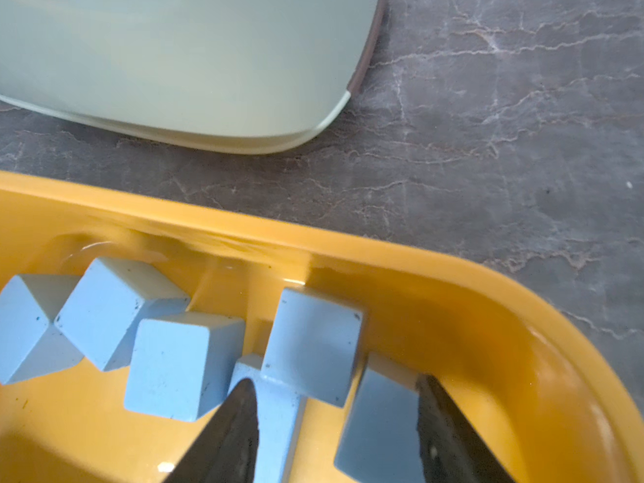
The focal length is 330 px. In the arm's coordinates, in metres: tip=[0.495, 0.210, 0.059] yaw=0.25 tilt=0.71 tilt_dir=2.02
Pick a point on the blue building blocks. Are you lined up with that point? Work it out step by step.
Blue building blocks: at (379, 423)
Spot straight below the gripper: (344, 381)
Error right in the picture: about 0.012 m
Error up in the picture: about -0.010 m
Picture right, in the arm's axes = (cos(yaw), sin(yaw)) = (cos(0.25), sin(0.25)) = (0.969, 0.247)
Picture up, in the arm's axes = (-sin(yaw), cos(yaw)) = (-0.247, 0.969)
Move = error right * picture right + error up * picture up = 0.012 * (0.969, 0.247) + (-0.010) * (-0.247, 0.969) = (0.014, -0.007) m
New position = tip + move = (0.495, 0.210) + (0.014, -0.007) = (0.509, 0.203) m
Length of the move = sqrt(0.014^2 + (-0.007)^2) = 0.016 m
Lined up (within 0.02 m)? 0.016 < 0.02, so yes
